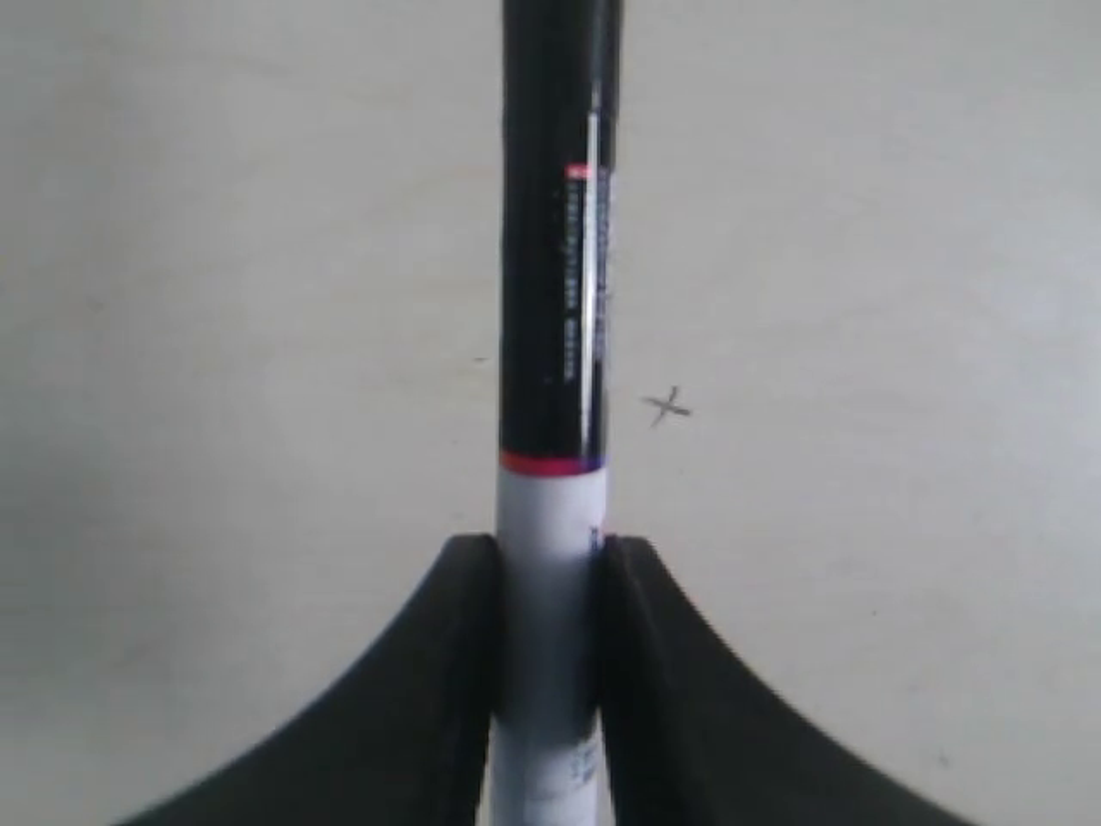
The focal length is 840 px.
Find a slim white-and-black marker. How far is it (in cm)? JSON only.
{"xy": [559, 42], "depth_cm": 9.5}
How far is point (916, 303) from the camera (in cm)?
17.3
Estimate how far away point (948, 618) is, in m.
0.18
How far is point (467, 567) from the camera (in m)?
0.10
